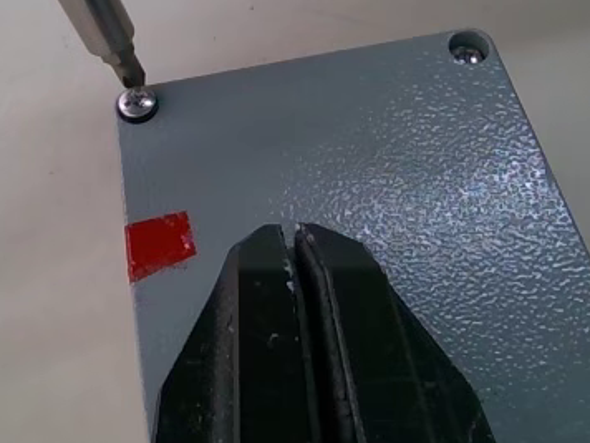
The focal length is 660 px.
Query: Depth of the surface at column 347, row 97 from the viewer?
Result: 123 mm from the camera.
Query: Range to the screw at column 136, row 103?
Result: I'd estimate 120 mm.
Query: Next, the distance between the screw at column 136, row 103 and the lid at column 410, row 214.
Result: About 54 mm apart.
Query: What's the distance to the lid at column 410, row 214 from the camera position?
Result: Roughly 113 mm.
